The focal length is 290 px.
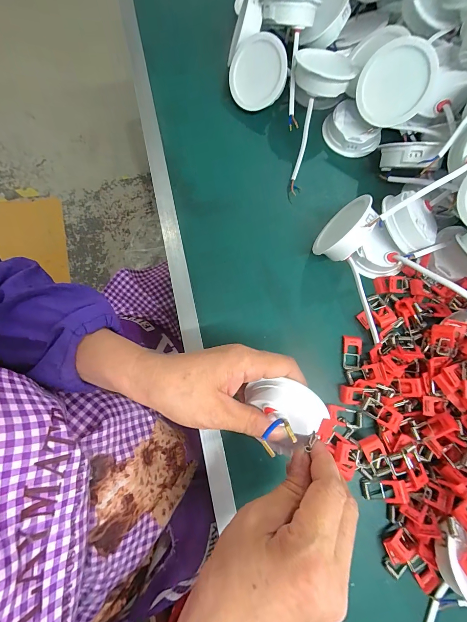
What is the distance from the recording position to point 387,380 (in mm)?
275

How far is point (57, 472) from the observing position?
193 mm

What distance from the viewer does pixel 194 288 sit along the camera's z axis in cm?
31.3

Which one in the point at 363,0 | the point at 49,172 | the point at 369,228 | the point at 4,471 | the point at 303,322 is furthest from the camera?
the point at 49,172

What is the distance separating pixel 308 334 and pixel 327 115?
11.02 inches

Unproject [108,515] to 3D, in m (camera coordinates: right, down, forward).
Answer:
(-0.107, 0.175, 0.245)

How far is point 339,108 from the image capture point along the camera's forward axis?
1.114 feet

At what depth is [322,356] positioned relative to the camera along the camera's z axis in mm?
302

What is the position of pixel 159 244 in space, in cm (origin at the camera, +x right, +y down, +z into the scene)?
(-29.0, -26.2, 112.9)

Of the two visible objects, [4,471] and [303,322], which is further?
[303,322]

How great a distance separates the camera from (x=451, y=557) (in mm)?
228

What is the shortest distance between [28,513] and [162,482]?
144mm

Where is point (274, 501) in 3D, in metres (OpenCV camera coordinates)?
(0.026, 0.122, 0.184)

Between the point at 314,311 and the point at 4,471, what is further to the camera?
the point at 314,311

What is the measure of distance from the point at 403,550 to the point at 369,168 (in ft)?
1.295

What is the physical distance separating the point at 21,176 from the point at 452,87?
1.516 metres

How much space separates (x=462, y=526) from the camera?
23.2 centimetres

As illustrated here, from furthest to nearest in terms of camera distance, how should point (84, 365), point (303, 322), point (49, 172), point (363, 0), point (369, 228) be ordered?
point (49, 172)
point (363, 0)
point (303, 322)
point (369, 228)
point (84, 365)

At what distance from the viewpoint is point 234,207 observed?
332 millimetres

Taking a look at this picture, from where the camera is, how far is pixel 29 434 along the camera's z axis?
18.0 cm

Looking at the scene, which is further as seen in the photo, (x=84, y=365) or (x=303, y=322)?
(x=303, y=322)

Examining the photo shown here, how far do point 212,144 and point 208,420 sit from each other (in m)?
0.322
